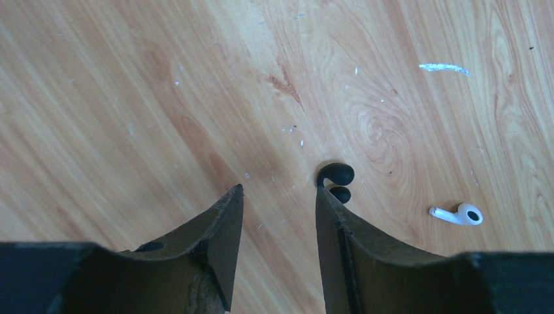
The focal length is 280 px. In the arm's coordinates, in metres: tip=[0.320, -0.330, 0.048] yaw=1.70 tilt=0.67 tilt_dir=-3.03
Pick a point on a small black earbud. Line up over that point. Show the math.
Small black earbud: at (337, 171)
Where the gripper would land: (278, 175)
Gap right in the picture: about 0.038 m
Gap up in the picture: about 0.003 m
Picture right, in the arm's axes = (cos(yaw), sin(yaw)) = (cos(1.70), sin(1.70)) = (-0.129, 0.992)
Picture up, in the arm's axes = (-sin(yaw), cos(yaw)) = (-0.992, -0.129)
Move = gap right * picture right + gap up * picture up = 0.038 * (-0.129, 0.992) + 0.003 * (-0.992, -0.129) = (-0.008, 0.037) m
Target = tip + move = (0.320, -0.330) + (-0.008, 0.037) = (0.312, -0.293) m
Length of the move = sqrt((-0.008)^2 + 0.037^2) = 0.038 m
Lined up before moving (within 0.02 m)? 0.038 >= 0.02, so no
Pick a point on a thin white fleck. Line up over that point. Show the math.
Thin white fleck: at (432, 67)
Where the gripper would land: (278, 175)
Gap right in the picture: about 0.094 m
Gap up in the picture: about 0.069 m
Picture right, in the arm's axes = (cos(yaw), sin(yaw)) = (cos(1.70), sin(1.70)) = (-0.129, 0.992)
Picture up, in the arm's axes = (-sin(yaw), cos(yaw)) = (-0.992, -0.129)
Move = gap right * picture right + gap up * picture up = 0.094 * (-0.129, 0.992) + 0.069 * (-0.992, -0.129) = (-0.081, 0.084) m
Target = tip + move = (0.320, -0.330) + (-0.081, 0.084) = (0.239, -0.246) m
Length of the move = sqrt((-0.081)^2 + 0.084^2) = 0.117 m
Lined up before moving (within 0.02 m)? 0.117 >= 0.02, so no
